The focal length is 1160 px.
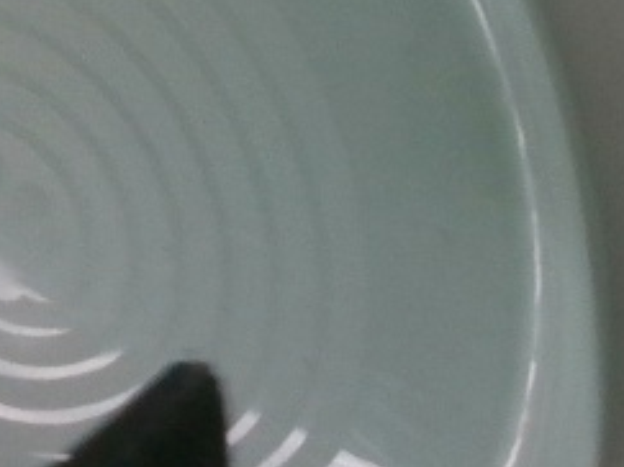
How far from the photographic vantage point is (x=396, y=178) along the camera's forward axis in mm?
151

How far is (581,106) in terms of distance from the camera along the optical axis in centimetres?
14.4

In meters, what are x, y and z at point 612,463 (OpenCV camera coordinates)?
(0.041, 0.032, 0.159)

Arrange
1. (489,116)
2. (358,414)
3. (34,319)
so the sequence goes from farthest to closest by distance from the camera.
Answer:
(34,319)
(358,414)
(489,116)

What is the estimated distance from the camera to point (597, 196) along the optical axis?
0.145 m

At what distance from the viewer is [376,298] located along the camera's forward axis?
0.158 m

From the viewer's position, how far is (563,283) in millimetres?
147

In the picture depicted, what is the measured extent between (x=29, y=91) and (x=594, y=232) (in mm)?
85

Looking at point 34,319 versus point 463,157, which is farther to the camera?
point 34,319

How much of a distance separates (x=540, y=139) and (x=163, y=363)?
0.068m

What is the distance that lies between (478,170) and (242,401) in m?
0.052

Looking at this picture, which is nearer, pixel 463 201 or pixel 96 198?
pixel 463 201

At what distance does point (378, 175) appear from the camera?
0.152m

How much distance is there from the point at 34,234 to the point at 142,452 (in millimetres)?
90

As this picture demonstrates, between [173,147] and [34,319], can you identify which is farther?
[34,319]

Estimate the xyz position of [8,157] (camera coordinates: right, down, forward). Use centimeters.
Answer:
(-4.5, -1.2, 18.1)

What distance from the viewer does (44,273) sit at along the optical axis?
0.185 m

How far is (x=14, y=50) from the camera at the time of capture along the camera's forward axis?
0.573ft

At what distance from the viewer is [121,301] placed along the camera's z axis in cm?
17.7

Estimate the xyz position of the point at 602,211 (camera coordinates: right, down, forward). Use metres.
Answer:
(0.037, -0.003, 0.147)

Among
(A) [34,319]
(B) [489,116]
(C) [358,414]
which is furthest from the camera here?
(A) [34,319]

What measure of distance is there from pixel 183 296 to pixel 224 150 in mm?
24

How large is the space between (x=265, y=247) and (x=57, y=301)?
40 millimetres
